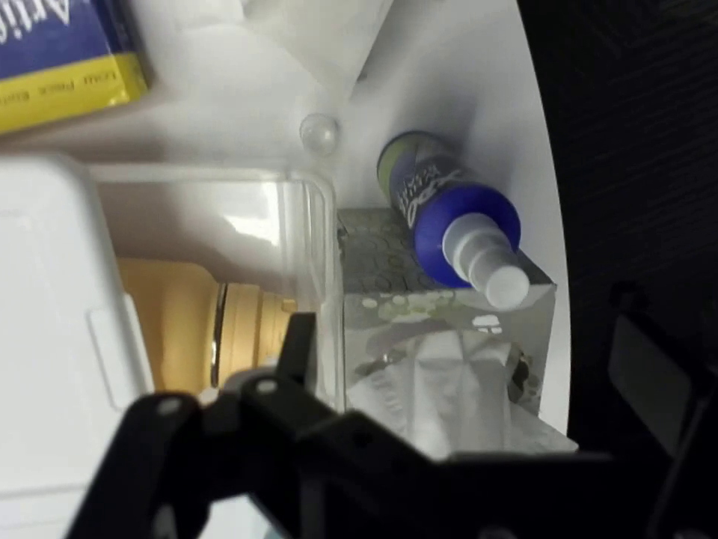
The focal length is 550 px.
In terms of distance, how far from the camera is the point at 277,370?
4.90 inches

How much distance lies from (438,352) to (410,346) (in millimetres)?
14

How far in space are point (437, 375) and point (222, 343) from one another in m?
0.13

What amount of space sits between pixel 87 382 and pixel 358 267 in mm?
147

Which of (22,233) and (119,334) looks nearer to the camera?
(22,233)

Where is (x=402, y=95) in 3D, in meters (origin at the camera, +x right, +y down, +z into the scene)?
(0.029, -0.115, 0.363)

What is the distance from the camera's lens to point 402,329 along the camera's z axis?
27.7 cm

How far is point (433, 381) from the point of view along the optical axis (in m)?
0.27

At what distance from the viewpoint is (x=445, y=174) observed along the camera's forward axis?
0.27 metres

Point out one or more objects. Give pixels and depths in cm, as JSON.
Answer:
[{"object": "tan bottle", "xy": [167, 314], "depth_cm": 31.9}]

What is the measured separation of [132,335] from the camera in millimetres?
271

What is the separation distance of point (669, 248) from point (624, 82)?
16.17 inches

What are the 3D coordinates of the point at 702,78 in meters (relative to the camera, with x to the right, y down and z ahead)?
(0.701, -0.388, 1.120)

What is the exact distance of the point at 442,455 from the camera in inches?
10.33

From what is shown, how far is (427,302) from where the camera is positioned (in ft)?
0.90

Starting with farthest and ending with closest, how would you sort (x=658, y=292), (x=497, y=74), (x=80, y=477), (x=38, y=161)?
(x=658, y=292), (x=497, y=74), (x=80, y=477), (x=38, y=161)

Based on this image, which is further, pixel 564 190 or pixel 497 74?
pixel 564 190

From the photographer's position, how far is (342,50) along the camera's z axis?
0.31 m
